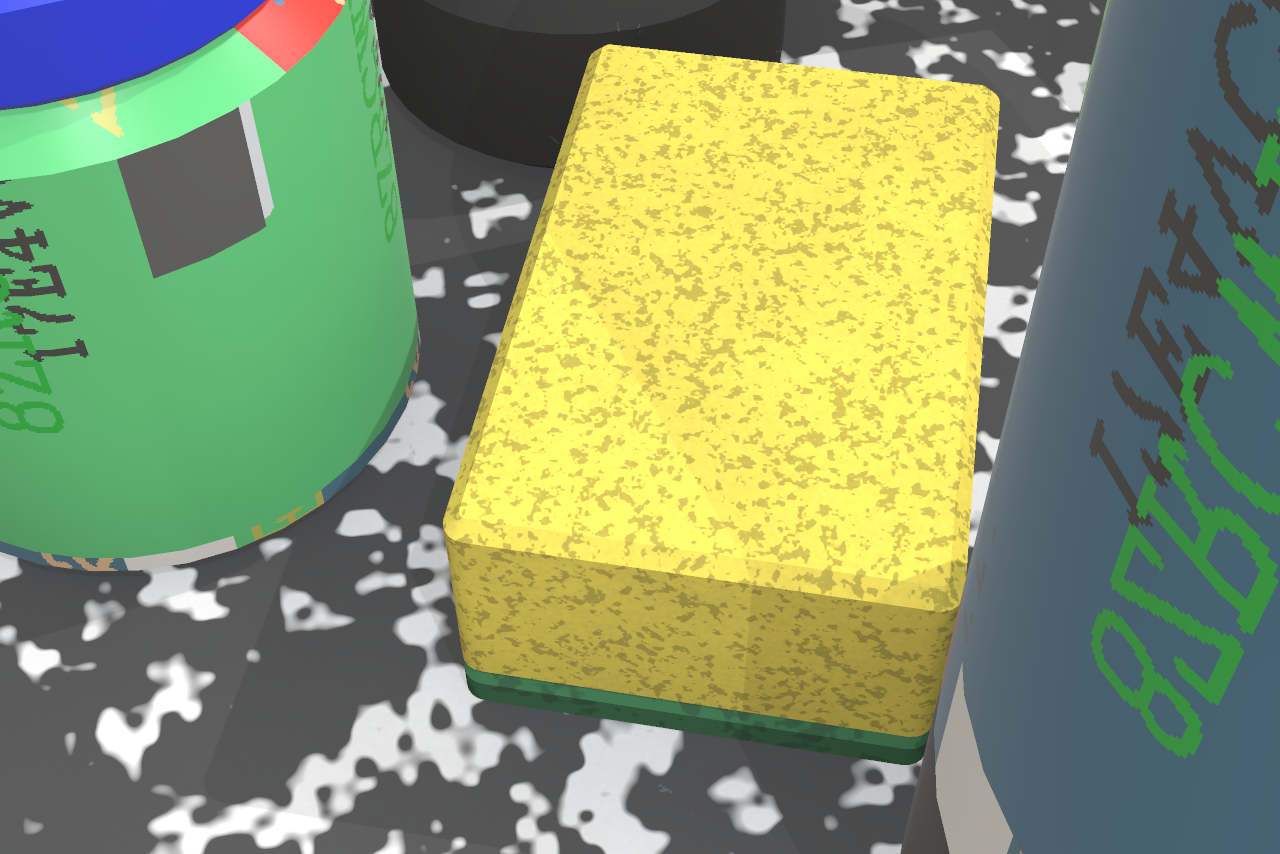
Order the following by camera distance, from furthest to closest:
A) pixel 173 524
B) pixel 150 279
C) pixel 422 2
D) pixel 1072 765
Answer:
pixel 422 2, pixel 173 524, pixel 150 279, pixel 1072 765

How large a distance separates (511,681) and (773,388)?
5.1cm

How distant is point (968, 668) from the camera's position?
0.15m

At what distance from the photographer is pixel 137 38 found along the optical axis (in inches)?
6.91

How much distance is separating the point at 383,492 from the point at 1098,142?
0.506 feet

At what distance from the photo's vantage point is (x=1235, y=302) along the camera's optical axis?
0.09 meters

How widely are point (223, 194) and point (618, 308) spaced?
0.171 feet

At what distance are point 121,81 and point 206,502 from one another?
0.06m

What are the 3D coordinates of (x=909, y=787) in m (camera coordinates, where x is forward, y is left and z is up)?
(0.216, -0.034, -0.045)

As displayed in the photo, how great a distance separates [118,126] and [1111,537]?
0.12 meters

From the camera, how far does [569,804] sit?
0.21 m

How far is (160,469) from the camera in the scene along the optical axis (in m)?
0.22

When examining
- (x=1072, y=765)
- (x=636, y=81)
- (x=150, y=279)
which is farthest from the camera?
(x=636, y=81)

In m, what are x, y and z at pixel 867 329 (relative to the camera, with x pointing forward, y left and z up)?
(0.216, -0.028, 0.012)

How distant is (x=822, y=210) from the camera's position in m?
0.23

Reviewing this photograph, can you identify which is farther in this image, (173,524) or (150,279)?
(173,524)

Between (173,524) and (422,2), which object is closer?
(173,524)

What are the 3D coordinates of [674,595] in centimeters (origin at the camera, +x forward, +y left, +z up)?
(19.8, -0.4, -1.9)

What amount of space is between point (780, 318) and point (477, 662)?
58 mm

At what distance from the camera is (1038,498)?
0.13 meters

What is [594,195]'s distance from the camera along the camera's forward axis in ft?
0.76

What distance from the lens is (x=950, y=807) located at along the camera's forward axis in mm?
165
